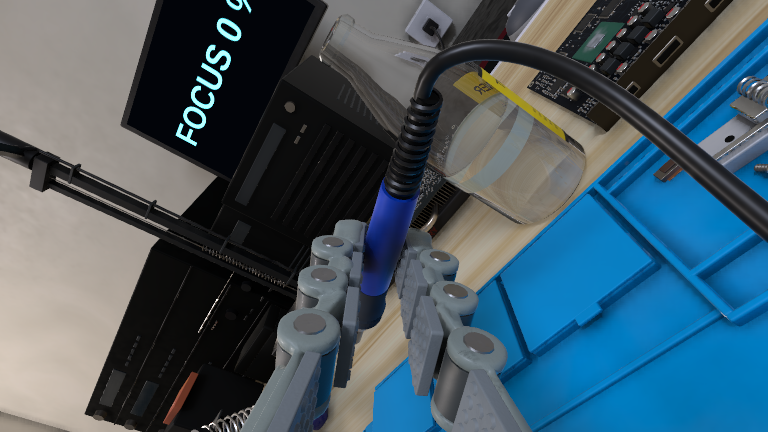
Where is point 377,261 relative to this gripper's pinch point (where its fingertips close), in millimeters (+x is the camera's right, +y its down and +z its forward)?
(-2, -2, 1)

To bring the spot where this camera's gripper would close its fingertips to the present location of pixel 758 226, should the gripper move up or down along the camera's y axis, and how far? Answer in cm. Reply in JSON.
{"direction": "up", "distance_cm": 1.9}

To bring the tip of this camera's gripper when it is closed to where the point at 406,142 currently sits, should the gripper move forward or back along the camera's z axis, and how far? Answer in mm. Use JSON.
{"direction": "back", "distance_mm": 43}

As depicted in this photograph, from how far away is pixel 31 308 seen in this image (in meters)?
1.410

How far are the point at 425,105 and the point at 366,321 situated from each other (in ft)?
0.428

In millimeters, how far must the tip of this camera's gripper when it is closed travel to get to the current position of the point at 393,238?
18

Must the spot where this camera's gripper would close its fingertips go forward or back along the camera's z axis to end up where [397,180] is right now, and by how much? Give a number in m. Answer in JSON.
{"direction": "back", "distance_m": 0.033}

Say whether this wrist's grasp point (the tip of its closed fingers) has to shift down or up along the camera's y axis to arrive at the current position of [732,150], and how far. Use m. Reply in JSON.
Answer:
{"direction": "up", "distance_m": 0.044}

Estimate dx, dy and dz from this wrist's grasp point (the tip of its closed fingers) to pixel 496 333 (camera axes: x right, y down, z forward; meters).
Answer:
(0.061, 0.042, 0.049)

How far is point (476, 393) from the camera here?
8.2 cm

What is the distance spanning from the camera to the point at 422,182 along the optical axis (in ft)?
1.168

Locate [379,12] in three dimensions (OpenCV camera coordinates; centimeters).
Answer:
(-1.1, -49.2, 89.6)

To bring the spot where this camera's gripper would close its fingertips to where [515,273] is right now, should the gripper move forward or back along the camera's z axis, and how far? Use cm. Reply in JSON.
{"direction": "forward", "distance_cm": 6.0}

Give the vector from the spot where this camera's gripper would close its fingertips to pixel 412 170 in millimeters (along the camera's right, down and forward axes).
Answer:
(10, -34, -37)

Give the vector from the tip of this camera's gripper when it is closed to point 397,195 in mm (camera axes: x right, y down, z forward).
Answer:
(5, -27, -29)

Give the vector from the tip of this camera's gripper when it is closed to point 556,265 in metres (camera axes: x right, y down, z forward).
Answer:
(0.087, 0.004, 0.036)

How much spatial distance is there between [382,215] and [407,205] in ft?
0.036

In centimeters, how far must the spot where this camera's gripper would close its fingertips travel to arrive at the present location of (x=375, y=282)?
1.8

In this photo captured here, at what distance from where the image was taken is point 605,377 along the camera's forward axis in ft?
0.471
